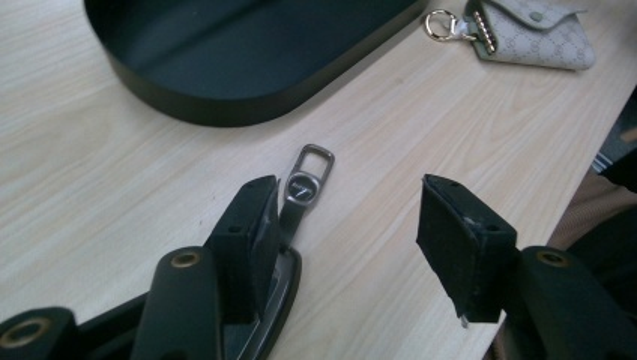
the surface at (238, 248) or the key fob at pixel (301, 192) farther away ... the key fob at pixel (301, 192)
depth reading for the surface at (125, 65) ... 17 cm
estimated 3D distance, the key fob at pixel (301, 192) to the surface at (580, 137) ... 24 cm
the surface at (99, 66) z-depth ... 20 cm
nearer item, the surface at (335, 105) vs the surface at (573, 63) ... the surface at (335, 105)
farther from lens, the surface at (44, 263) or the surface at (580, 137) ... the surface at (580, 137)
